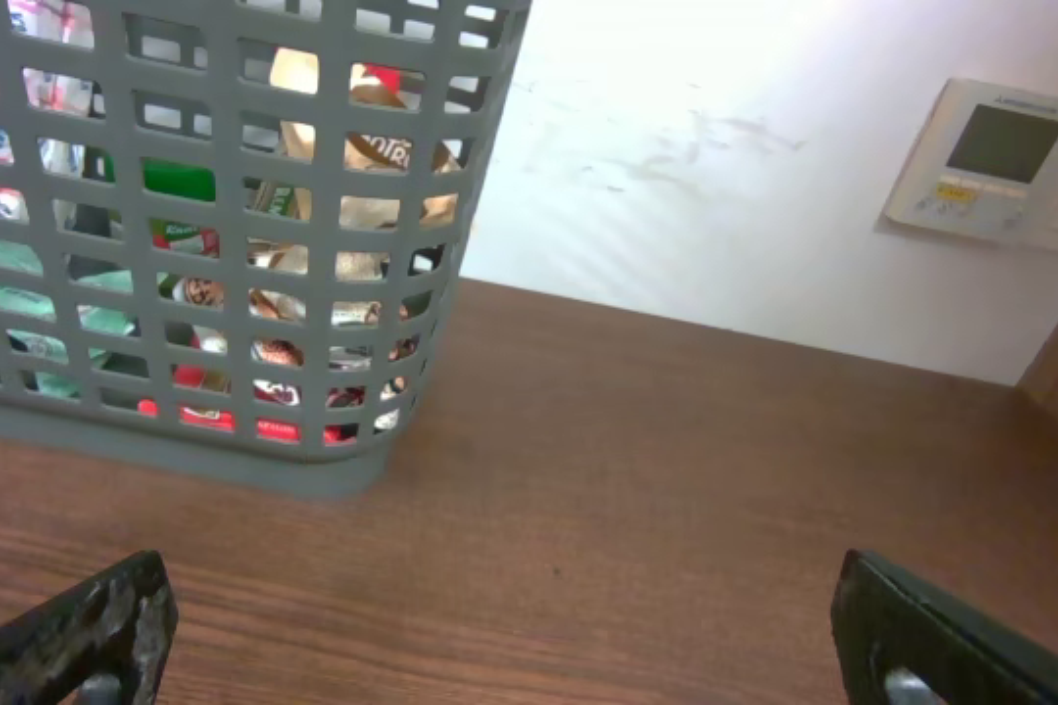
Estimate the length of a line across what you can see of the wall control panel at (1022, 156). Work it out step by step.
Actual size ≈ 12.8 cm
Endpoints: (1006, 242), (1035, 94)
Size in pixels = √((1035 − 1006)² + (242 − 94)²) = 151 px
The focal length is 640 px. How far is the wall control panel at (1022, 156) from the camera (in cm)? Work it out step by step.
Distance = focal length × actual size ÷ size in pixels = 640 × 12.8 ÷ 151 = 54.3 cm
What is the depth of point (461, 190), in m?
0.260
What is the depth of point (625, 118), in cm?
55.2
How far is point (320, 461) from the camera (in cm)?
32.2
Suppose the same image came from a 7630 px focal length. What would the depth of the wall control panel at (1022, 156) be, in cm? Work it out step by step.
Distance = focal length × actual size ÷ size in pixels = 7630 × 12.8 ÷ 151 = 646.8 cm
